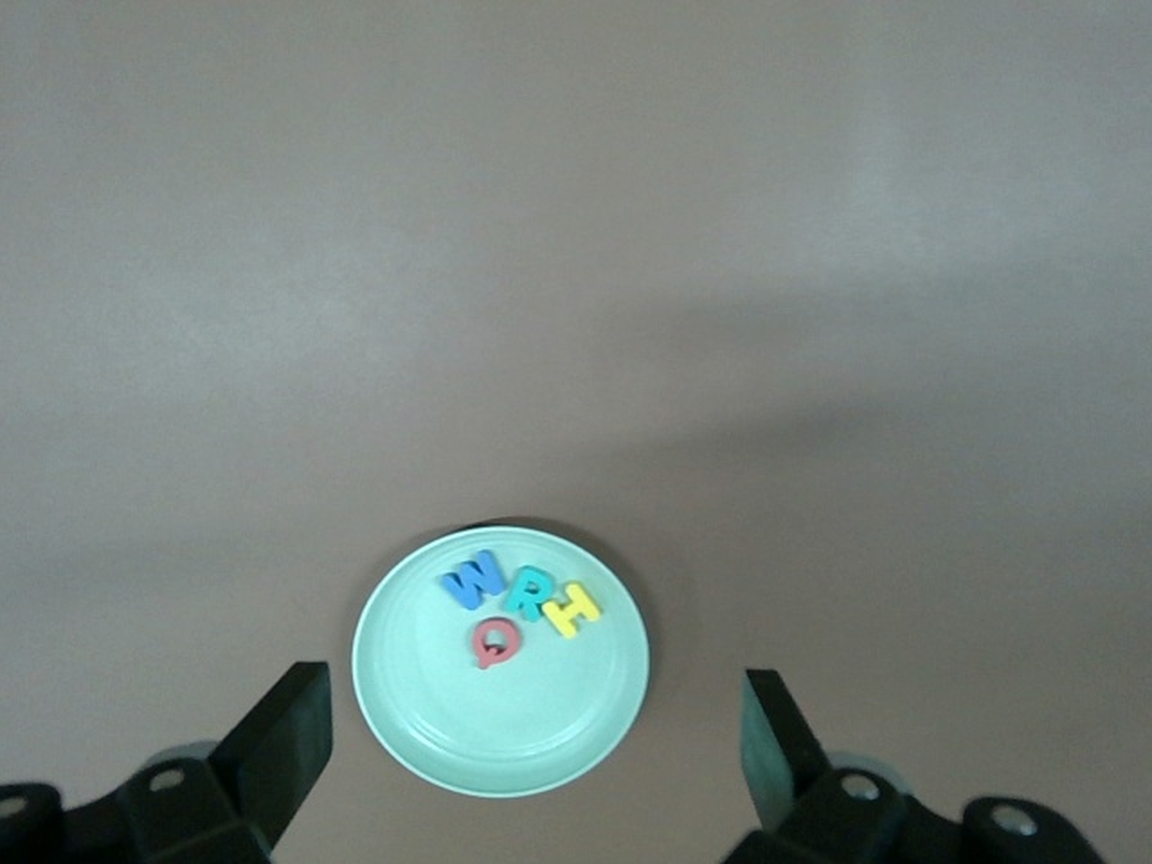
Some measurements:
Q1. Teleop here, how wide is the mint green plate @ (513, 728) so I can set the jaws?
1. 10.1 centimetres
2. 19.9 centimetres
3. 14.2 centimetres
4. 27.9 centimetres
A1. 2.

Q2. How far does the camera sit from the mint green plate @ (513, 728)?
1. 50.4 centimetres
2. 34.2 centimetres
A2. 1.

